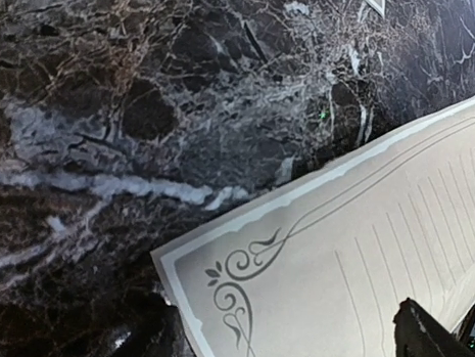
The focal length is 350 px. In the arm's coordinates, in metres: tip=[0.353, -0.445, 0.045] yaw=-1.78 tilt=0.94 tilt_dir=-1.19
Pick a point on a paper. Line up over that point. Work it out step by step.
Paper: pixel (287, 287)
Going straight down, the gripper lands at: (232, 299)
Error right in the picture ~ 0.026 m
Error up in the picture ~ -0.003 m
Picture right, in the arm's axes = (cos(yaw), sin(yaw)) = (cos(-1.78), sin(-1.78)) = (-0.208, -0.978)
Picture up, in the arm's axes = (-sin(yaw), cos(yaw)) = (0.978, -0.208)
Move = error right * picture right + error up * picture up = 0.026 * (-0.208, -0.978) + (-0.003) * (0.978, -0.208) = (-0.008, -0.025) m
Target = tip + move = (0.353, -0.445) + (-0.008, -0.025) = (0.345, -0.470) m
Length of the move = sqrt((-0.008)**2 + (-0.025)**2) = 0.026 m
Lined up before moving (within 0.02 m)? 0.026 >= 0.02, so no
